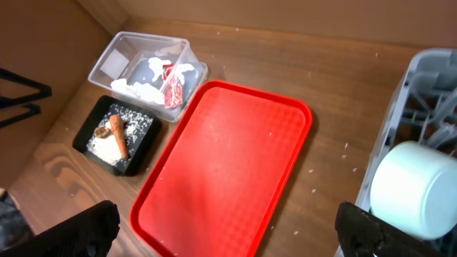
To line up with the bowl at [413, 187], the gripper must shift right.
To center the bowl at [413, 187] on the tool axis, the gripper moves 20 cm right and 9 cm down.
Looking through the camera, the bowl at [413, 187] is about 25 cm away.
